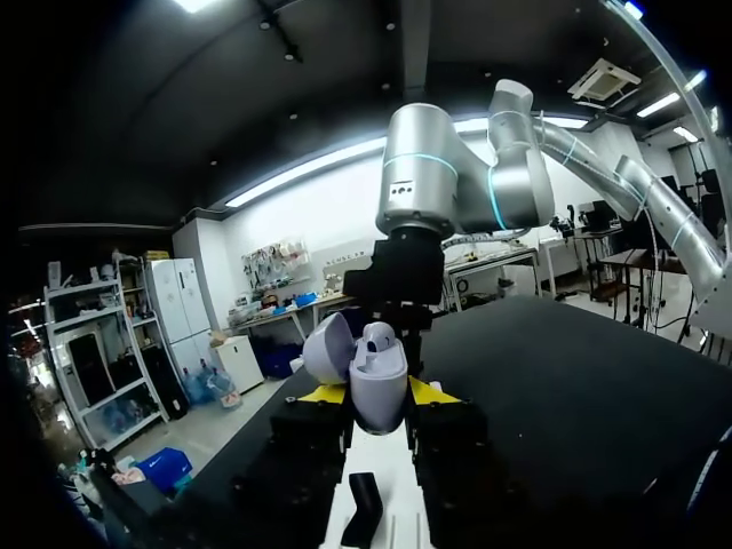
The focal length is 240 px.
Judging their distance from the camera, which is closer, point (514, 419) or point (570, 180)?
point (514, 419)

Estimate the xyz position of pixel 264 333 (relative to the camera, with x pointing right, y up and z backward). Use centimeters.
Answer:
(-173.1, -66.7, -320.2)

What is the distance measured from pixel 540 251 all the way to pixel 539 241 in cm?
29.6

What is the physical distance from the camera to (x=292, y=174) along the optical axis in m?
2.781

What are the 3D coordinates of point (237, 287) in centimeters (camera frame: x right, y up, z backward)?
(-237.3, 0.4, -343.2)

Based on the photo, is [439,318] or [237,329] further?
[237,329]

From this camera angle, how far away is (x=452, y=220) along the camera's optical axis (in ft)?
0.819

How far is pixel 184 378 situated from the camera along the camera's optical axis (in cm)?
197.2

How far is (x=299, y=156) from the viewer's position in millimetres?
2729

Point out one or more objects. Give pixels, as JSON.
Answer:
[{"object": "earbud case", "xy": [371, 371]}]

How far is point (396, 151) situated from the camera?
0.260 metres

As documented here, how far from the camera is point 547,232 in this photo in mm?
2628

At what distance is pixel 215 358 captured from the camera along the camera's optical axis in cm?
214.0

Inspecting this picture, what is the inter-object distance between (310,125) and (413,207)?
134.45 inches

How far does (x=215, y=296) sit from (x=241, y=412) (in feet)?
6.283

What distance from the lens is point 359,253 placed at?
10.462 ft

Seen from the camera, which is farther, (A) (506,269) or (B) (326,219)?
(B) (326,219)

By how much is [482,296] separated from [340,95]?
10.359ft
